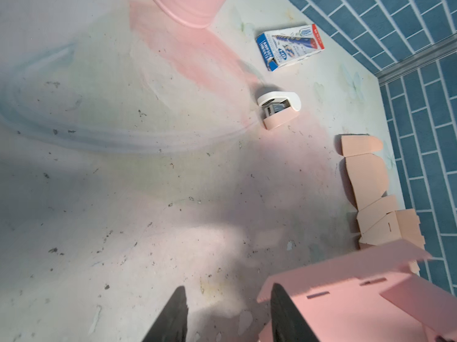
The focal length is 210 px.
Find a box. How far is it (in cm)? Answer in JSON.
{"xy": [287, 45], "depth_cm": 33.2}
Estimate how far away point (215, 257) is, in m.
0.203
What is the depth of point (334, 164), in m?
0.385
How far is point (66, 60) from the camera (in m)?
0.159
